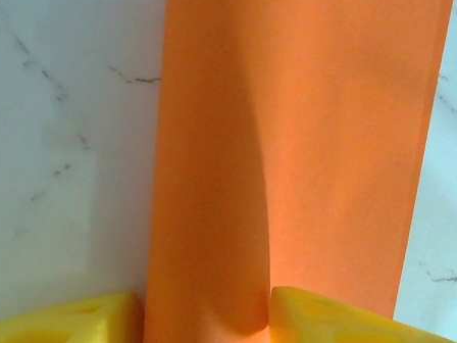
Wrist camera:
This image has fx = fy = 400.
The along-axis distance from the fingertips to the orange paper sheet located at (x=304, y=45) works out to 3 centimeters.
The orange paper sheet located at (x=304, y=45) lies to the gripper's right.
